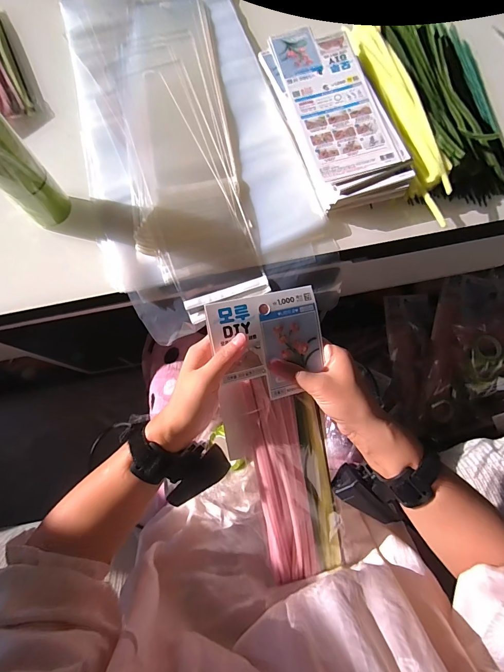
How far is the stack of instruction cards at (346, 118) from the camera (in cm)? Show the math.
Endpoints: (300, 29), (373, 203)
True size ≈ 28.2 cm
Size in the image = √((373 − 300)² + (203 − 29)²) = 189 px
Focal length ≈ 330 px
Depth = focal length × true size / size in the image = 330 × 28.2 / 189 = 49.2 cm
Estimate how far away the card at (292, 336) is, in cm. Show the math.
Endpoints: (286, 289), (298, 393)
True size ≈ 10.4 cm
Size in the image = √((298 − 286)² + (393 − 289)²) = 105 px
Depth = focal length × true size / size in the image = 330 × 10.4 / 105 = 32.7 cm
